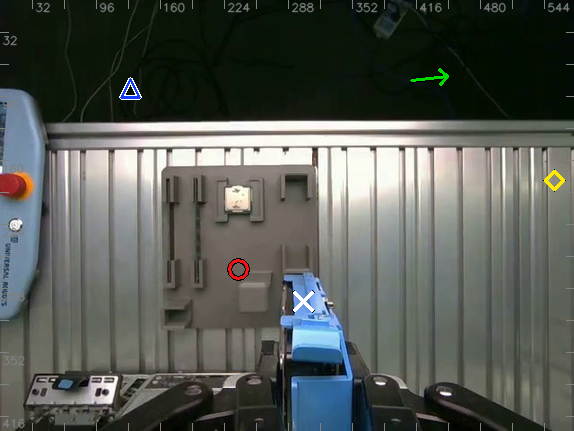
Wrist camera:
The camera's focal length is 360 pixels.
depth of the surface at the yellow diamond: 487 mm.
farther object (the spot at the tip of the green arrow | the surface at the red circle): The spot at the tip of the green arrow.
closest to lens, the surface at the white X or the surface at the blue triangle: The surface at the white X.
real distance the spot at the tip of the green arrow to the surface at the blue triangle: 1175 mm.
